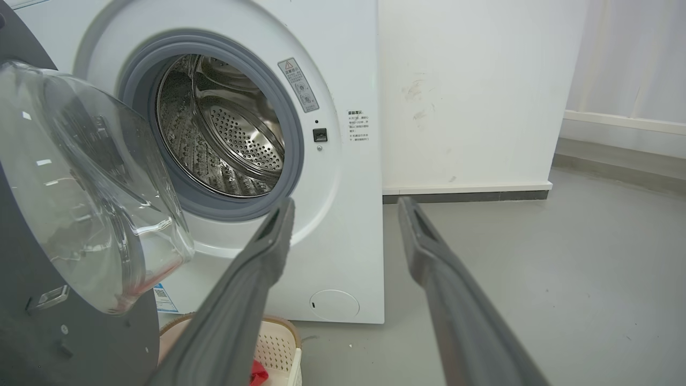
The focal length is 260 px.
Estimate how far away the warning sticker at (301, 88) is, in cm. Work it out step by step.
True size ~ 8.3 cm
Edge pixels: (285, 60), (313, 110)
Size in pixels = sqrt((313 - 285)**2 + (110 - 60)**2) = 57 px
Distance = focal length * true size / size in pixels = 260 * 8.3 / 57 = 37.9 cm
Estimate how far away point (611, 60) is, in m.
1.105
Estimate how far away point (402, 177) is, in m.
1.081
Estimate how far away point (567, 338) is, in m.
0.570
